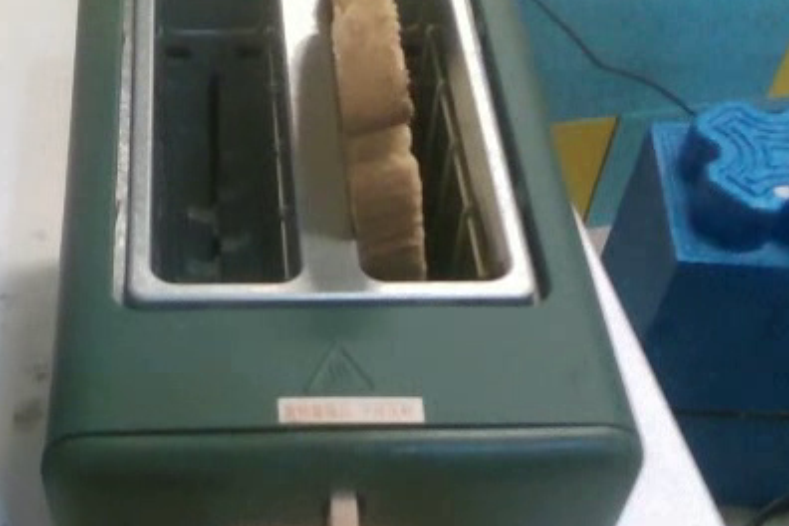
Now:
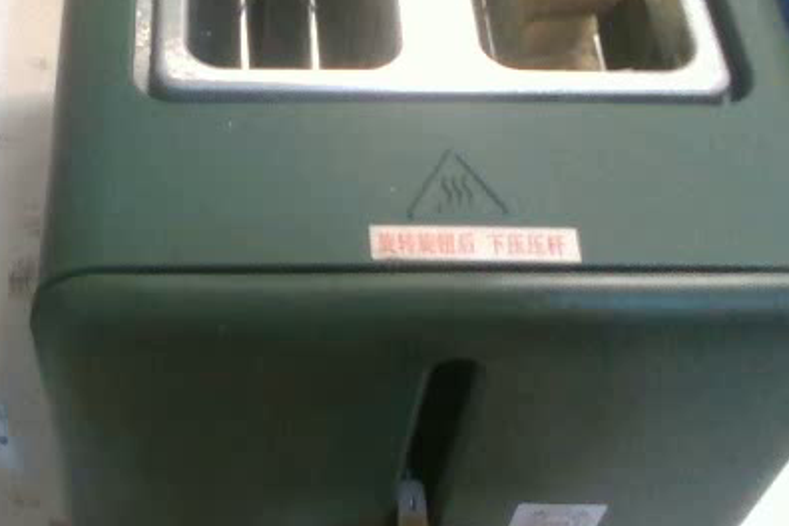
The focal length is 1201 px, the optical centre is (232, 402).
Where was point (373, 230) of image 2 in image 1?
[280, 401]
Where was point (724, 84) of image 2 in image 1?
[531, 289]
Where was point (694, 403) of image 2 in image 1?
[518, 517]
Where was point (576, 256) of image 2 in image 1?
[421, 417]
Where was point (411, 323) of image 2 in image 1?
[308, 466]
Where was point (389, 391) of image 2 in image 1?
[298, 513]
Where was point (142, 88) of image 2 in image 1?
[118, 300]
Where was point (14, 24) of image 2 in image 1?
[16, 202]
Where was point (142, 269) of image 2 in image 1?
[119, 432]
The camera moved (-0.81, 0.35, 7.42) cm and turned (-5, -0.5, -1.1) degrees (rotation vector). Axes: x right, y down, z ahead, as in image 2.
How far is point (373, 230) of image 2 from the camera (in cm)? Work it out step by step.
Match in image 1: (280, 401)
Lens distortion: small
Without the rotation = (280, 401) rotated by (5, 0.5, 1.1) degrees = (292, 297)
Disparity in x = 292 − 373 = -81 px
Pixels from centre = 292 − 232 = 60 px
Depth = (focal length × move right − pixels from centre × move ahead) / disparity = (1201 × (-0.81) − 60 × 7.42) / (-81) = (-972.81 − 445.2) / (-81) = -1418.01 / (-81) = 17.5 cm
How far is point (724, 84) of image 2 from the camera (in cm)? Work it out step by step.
Match in image 1: (531, 289)
Lens distortion: small
Without the rotation = (531, 289) rotated by (5, 0.5, 1.1) degrees = (549, 188)
Disparity in x = 549 − 724 = -175 px
Pixels from centre = 549 − 232 = 317 px
Depth = (focal length × move right − pixels from centre × move ahead) / disparity = (1201 × (-0.81) − 317 × 7.42) / (-175) = (-972.81 − 2352.14) / (-175) = -3324.95 / (-175) = 19.0 cm
